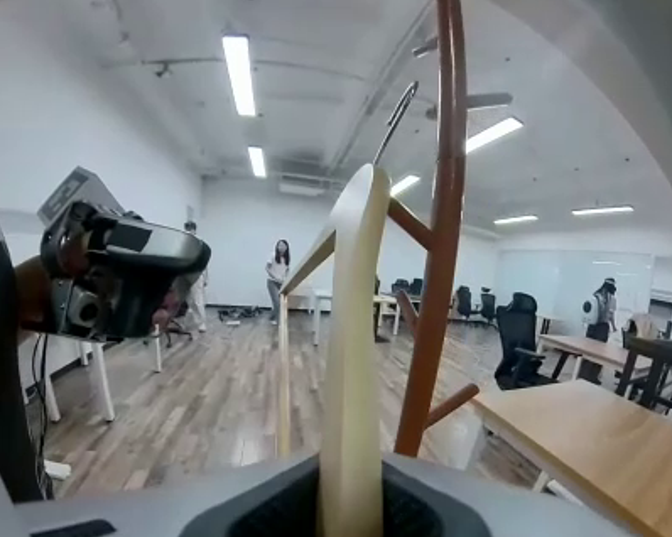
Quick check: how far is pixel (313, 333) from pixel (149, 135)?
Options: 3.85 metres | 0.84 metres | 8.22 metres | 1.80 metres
3.85 metres
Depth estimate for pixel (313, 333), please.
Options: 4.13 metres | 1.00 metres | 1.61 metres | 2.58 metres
4.13 metres
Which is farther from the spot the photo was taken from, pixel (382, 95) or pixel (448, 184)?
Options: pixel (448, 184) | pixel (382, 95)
pixel (382, 95)
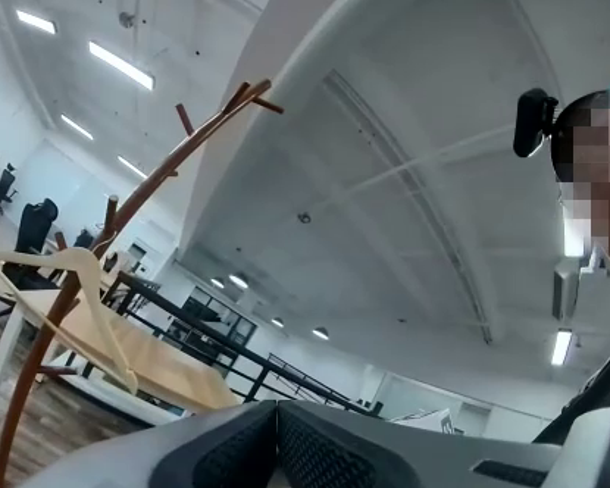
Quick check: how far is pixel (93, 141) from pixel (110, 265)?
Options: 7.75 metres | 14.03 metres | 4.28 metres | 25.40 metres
4.28 metres
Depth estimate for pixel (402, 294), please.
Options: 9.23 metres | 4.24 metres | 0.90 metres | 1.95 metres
4.24 metres
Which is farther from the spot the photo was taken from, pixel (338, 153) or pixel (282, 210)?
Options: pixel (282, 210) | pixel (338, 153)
pixel (282, 210)
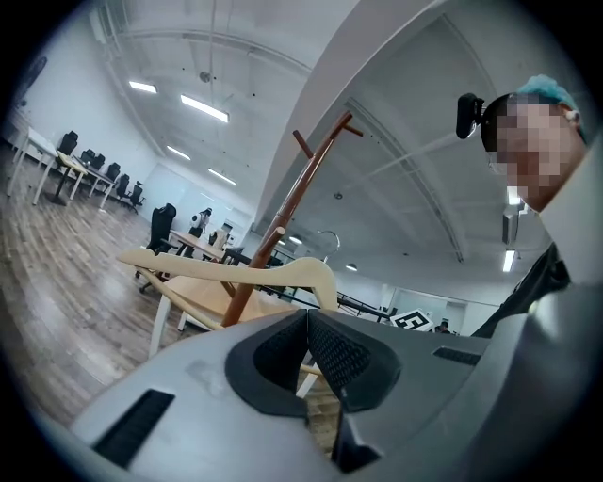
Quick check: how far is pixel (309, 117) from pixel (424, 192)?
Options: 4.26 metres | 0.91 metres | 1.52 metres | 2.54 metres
2.54 metres
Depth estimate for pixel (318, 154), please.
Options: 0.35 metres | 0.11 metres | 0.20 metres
0.35 metres
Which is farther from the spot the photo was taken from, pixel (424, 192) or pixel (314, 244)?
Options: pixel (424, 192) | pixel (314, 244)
pixel (314, 244)
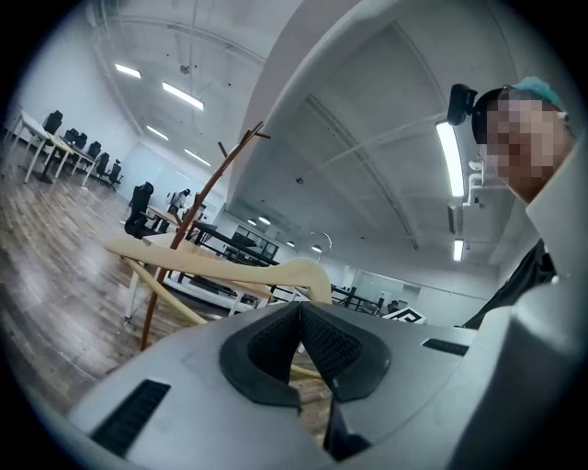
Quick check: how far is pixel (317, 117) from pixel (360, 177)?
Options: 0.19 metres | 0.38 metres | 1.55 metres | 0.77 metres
1.55 metres
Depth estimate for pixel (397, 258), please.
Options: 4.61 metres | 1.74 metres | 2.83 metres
4.61 metres
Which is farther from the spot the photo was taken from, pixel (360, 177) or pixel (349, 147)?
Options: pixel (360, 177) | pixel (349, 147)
pixel (360, 177)
